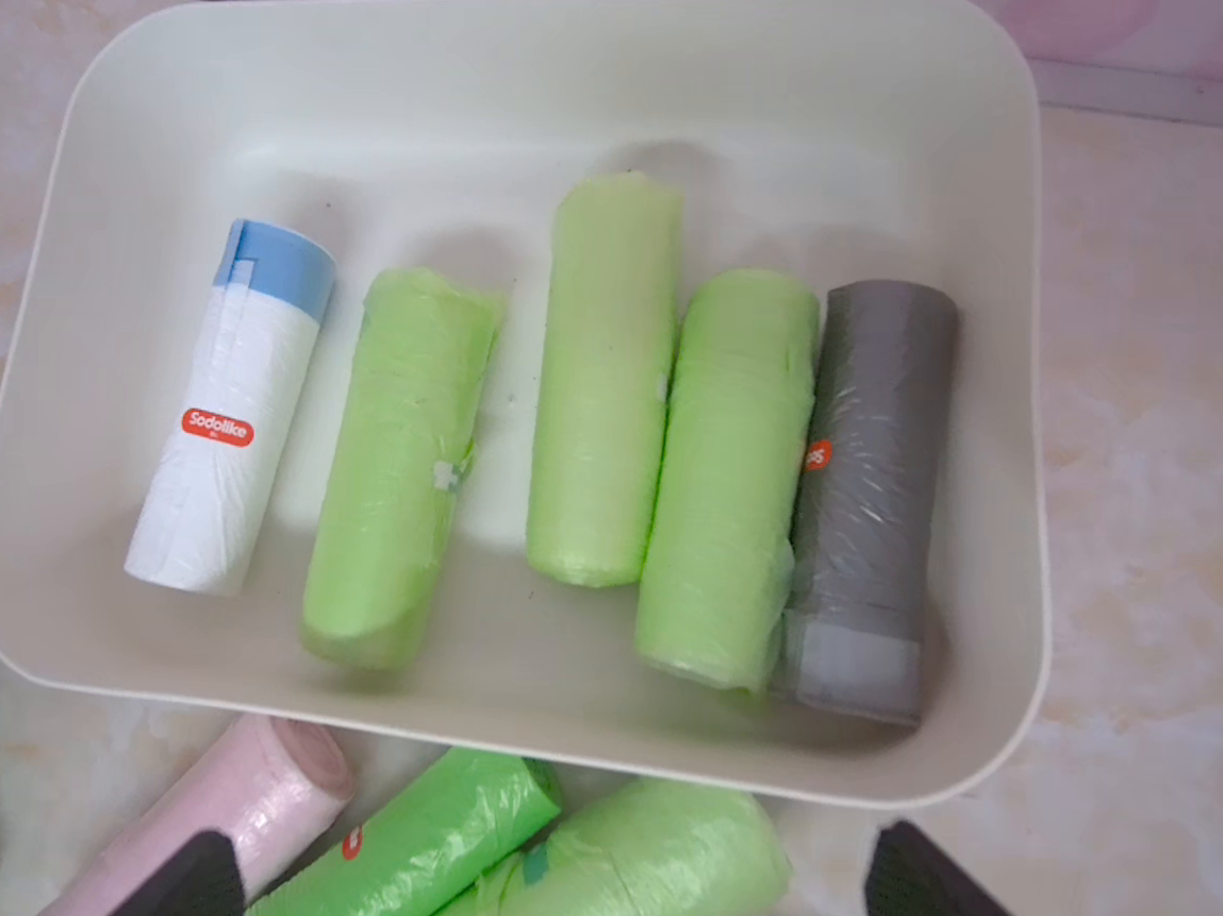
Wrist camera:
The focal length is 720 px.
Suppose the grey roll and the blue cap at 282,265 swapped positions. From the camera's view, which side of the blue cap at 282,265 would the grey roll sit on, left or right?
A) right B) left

B

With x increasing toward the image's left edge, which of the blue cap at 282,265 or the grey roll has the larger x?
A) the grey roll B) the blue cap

B

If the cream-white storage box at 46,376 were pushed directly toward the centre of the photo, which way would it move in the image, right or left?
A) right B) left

A

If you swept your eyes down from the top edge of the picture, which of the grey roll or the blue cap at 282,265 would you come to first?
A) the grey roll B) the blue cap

B

